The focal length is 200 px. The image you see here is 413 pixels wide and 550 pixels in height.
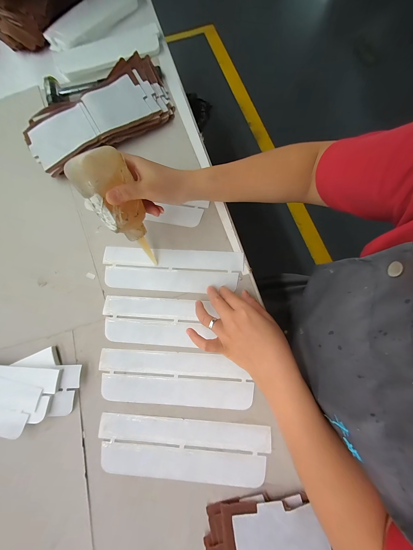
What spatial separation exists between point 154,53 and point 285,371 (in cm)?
66.8

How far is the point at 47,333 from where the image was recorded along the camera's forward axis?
31.1 cm

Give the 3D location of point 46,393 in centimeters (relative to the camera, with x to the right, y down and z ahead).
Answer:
(-21.8, 16.2, 27.5)

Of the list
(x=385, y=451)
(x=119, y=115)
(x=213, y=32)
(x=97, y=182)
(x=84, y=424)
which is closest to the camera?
(x=385, y=451)

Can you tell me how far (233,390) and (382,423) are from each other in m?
0.163

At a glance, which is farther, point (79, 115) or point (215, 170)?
point (79, 115)

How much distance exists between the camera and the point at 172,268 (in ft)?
1.069

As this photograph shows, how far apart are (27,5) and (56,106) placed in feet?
0.747

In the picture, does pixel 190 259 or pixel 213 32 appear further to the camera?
pixel 213 32

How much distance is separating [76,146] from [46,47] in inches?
12.29

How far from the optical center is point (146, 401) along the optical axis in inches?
11.14

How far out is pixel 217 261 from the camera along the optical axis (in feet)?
1.064

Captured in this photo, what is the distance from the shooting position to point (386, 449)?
155 mm

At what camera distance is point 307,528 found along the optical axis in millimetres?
231

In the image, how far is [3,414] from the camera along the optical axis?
10.57 inches

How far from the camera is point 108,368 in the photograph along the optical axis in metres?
0.296

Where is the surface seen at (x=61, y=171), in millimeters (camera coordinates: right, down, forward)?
(-270, -191, 373)

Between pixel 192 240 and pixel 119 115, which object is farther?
pixel 119 115

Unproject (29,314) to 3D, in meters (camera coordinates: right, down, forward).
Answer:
(-0.282, 0.064, 0.320)

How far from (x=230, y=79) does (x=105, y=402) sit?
7.075 feet

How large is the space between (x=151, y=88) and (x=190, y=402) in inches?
22.49

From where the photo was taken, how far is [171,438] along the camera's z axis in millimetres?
272

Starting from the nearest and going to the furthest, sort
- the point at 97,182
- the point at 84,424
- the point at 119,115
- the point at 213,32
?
the point at 97,182 → the point at 84,424 → the point at 119,115 → the point at 213,32
